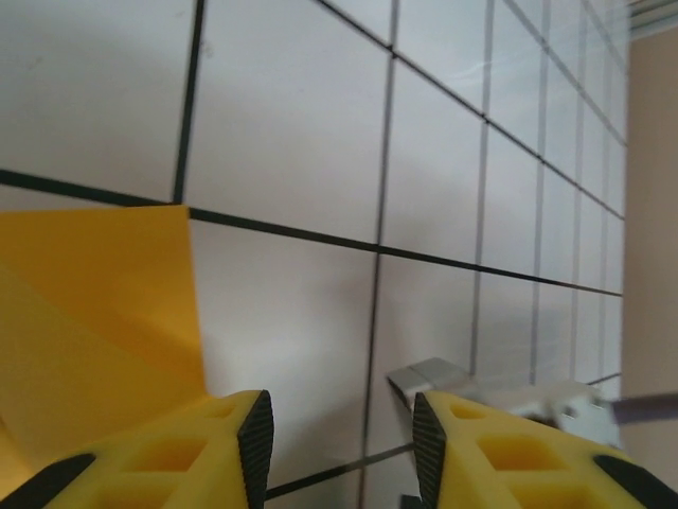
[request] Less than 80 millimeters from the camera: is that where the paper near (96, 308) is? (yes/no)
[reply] no
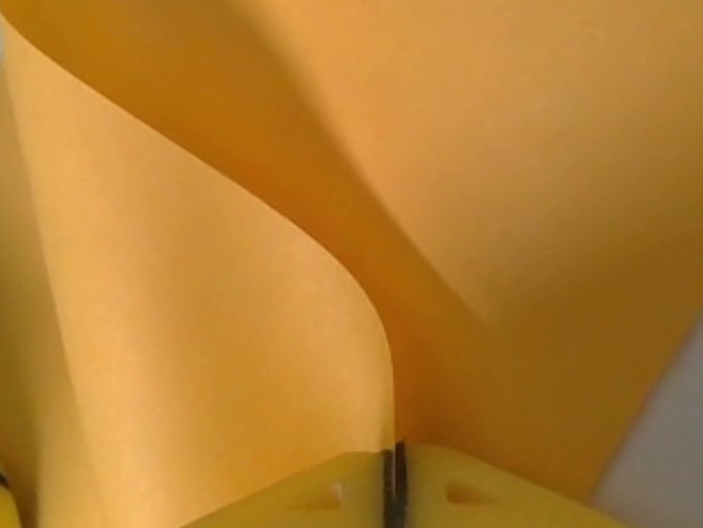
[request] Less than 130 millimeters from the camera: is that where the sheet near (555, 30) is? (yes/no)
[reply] yes
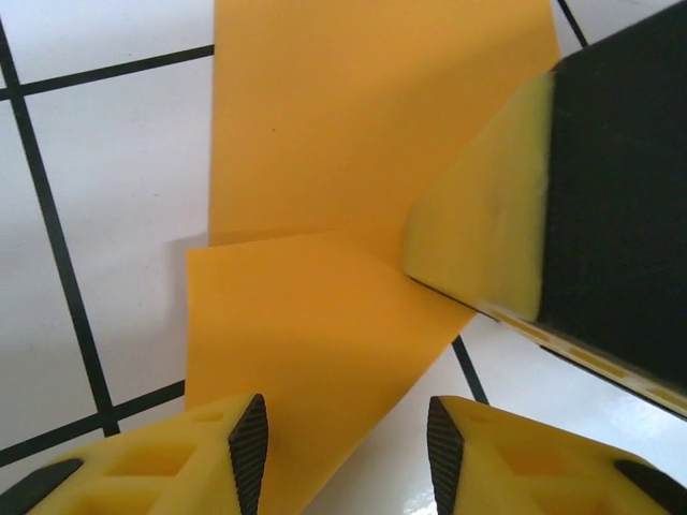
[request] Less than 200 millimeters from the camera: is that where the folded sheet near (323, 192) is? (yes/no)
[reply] yes
